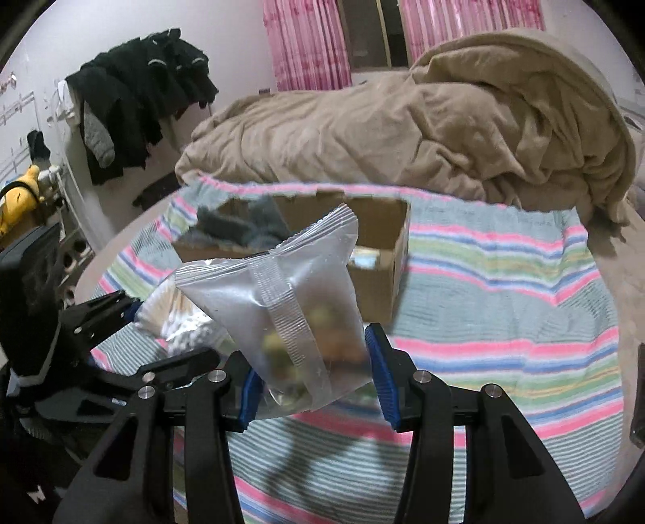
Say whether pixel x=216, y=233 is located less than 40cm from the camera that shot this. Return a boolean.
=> true
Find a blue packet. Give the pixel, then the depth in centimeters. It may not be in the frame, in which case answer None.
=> None
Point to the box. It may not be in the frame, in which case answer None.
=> x=375, y=278
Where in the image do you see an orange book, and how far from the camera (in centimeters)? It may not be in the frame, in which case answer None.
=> None
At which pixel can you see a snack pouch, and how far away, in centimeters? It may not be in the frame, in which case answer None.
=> x=290, y=315, 9cm
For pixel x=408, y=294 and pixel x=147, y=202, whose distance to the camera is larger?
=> pixel x=147, y=202
